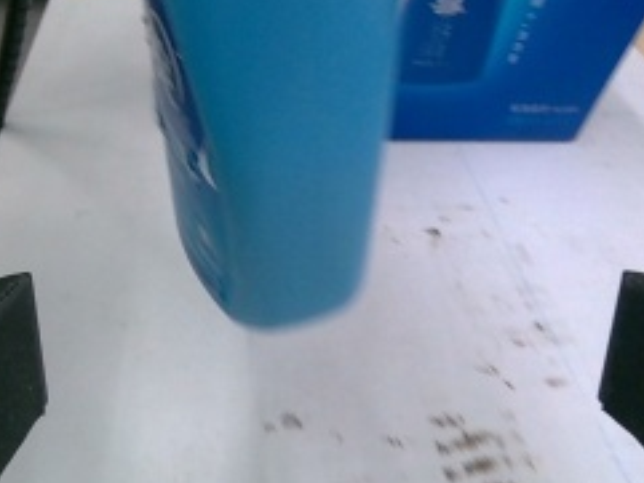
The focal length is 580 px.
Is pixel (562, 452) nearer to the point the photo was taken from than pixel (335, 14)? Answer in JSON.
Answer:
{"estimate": false}
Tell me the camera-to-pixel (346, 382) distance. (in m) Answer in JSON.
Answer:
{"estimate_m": 0.262}
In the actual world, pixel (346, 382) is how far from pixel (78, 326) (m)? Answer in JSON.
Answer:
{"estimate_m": 0.126}
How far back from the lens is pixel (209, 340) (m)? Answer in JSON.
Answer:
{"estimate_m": 0.267}
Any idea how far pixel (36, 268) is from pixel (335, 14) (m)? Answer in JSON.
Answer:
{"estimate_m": 0.247}
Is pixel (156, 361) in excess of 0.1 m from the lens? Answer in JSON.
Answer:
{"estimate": true}
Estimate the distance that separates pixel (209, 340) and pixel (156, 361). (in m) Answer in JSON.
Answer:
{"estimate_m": 0.026}
